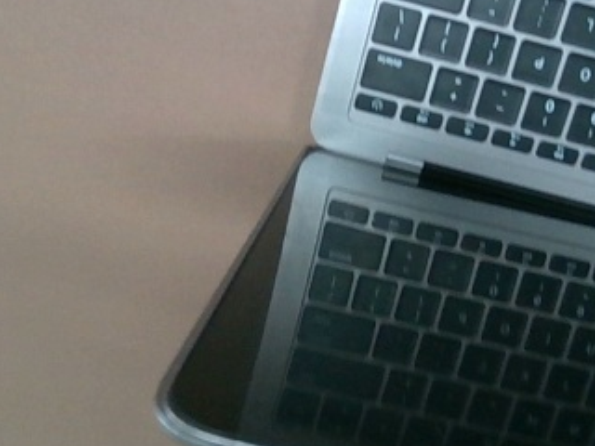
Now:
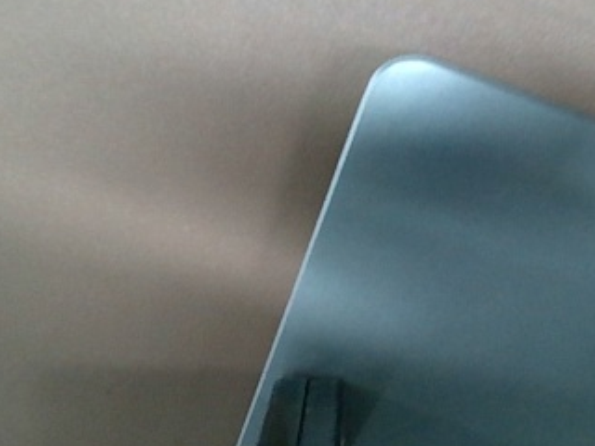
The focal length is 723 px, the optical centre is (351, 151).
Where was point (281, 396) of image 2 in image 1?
on the gripper
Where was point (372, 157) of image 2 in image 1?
out of view
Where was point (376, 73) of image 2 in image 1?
out of view
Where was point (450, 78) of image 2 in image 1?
out of view
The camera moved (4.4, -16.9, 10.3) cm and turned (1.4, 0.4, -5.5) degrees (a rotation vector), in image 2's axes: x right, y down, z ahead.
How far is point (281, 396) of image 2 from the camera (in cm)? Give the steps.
In image 1: it moves with the camera, so can't triangulate
Depth by eye ≈ 15.2 cm
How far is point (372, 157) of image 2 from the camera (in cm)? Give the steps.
In image 1: out of view, so can't triangulate
Depth by eye ≈ 15.3 cm
